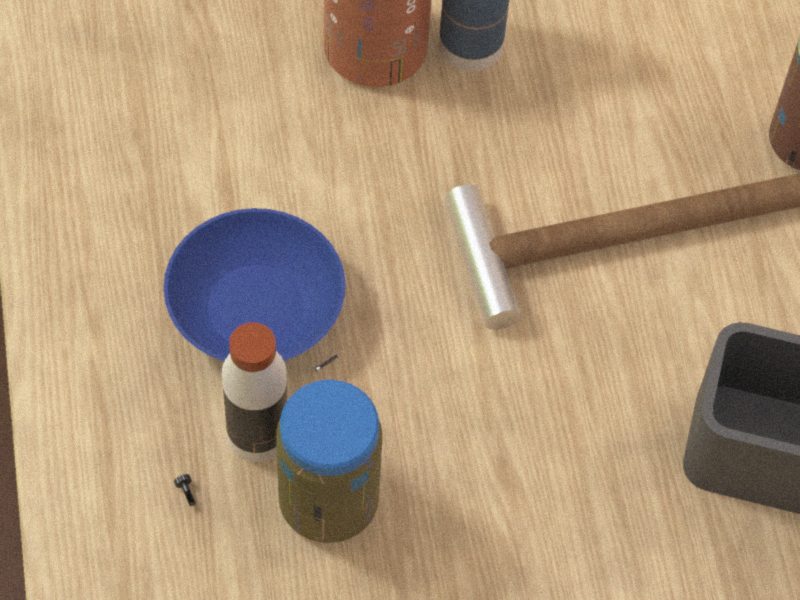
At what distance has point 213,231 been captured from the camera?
153.2 cm

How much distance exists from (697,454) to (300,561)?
0.922 feet

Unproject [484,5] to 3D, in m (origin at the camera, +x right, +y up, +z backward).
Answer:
(0.063, 0.220, -1.572)

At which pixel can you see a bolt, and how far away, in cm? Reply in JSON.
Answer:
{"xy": [184, 484], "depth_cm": 145.2}

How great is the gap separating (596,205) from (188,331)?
326 mm

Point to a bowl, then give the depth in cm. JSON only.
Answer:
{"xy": [254, 281], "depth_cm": 153.9}

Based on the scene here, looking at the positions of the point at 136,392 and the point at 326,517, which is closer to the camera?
the point at 326,517

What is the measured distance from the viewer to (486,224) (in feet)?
5.08

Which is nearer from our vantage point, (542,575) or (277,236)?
(542,575)

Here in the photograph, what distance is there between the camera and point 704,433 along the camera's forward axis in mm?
1414

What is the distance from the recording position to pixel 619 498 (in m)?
1.47

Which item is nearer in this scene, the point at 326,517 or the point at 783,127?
the point at 326,517

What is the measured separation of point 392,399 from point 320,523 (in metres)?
0.13

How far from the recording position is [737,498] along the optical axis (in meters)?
1.47

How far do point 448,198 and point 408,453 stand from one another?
0.20 meters

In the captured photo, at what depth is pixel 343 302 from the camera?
1.54 metres

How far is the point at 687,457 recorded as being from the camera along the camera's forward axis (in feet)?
4.80

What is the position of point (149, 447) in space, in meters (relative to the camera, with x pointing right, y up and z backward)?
(-0.175, -0.103, -1.474)

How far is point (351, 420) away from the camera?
1355 millimetres
